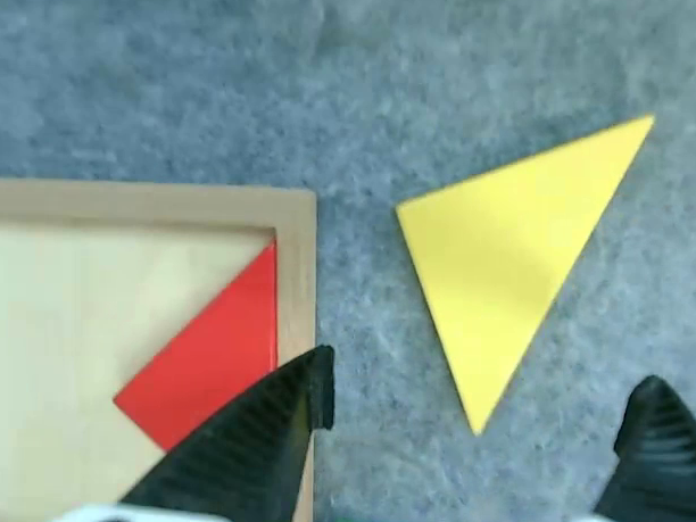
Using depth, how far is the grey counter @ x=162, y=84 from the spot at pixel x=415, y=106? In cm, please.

7.0

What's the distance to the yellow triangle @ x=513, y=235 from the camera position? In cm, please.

13.6

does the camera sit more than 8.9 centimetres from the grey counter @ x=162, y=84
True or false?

True.

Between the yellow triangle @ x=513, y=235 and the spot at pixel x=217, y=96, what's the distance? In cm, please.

8.9

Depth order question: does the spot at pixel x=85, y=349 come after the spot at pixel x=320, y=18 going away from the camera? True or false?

True.

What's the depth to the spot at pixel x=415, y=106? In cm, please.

13.7

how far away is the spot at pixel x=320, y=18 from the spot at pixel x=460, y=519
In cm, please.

15.0

